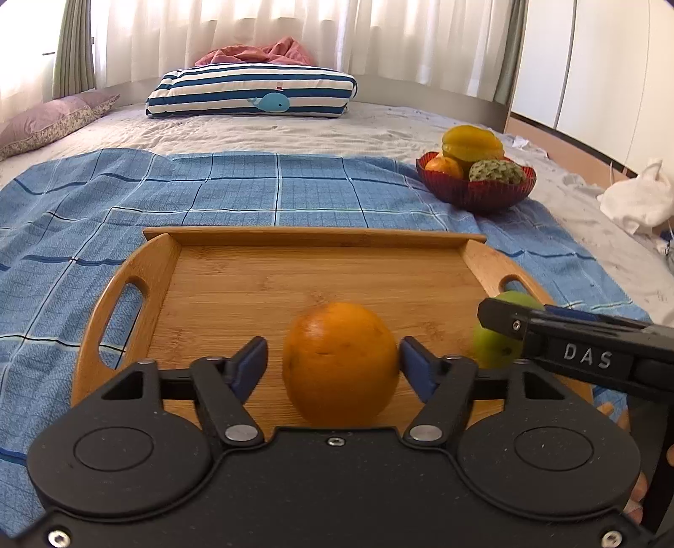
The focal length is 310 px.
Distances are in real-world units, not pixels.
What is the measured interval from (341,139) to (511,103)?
3.967 feet

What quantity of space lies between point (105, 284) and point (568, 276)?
54.4 centimetres

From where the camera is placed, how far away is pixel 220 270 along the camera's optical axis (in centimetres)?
26.8

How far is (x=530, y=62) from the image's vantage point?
1.076 m

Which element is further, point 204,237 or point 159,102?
point 159,102

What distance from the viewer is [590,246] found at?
1.417 ft

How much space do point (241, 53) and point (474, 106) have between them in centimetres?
125.2

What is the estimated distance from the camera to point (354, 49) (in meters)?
1.270

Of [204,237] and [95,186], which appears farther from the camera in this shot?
[95,186]

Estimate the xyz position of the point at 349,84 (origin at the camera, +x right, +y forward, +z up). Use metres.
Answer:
(0.043, 0.902, 0.591)

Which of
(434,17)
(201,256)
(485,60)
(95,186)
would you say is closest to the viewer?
(201,256)

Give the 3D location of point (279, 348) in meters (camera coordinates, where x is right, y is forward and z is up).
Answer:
(-0.039, 0.211, -0.057)

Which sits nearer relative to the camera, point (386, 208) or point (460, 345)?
point (460, 345)

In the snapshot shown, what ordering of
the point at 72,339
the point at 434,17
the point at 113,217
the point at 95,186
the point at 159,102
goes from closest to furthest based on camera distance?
the point at 72,339 < the point at 113,217 < the point at 95,186 < the point at 159,102 < the point at 434,17

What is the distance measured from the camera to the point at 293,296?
0.254 meters

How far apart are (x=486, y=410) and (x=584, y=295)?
0.264 m

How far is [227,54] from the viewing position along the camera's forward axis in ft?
3.315

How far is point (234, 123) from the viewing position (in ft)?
2.603

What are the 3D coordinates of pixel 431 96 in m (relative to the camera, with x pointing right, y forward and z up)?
(0.506, 1.442, 0.897)

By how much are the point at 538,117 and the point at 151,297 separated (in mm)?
1577

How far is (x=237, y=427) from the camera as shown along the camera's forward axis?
6.2cm

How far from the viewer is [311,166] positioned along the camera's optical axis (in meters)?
0.507

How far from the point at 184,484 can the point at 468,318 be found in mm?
260
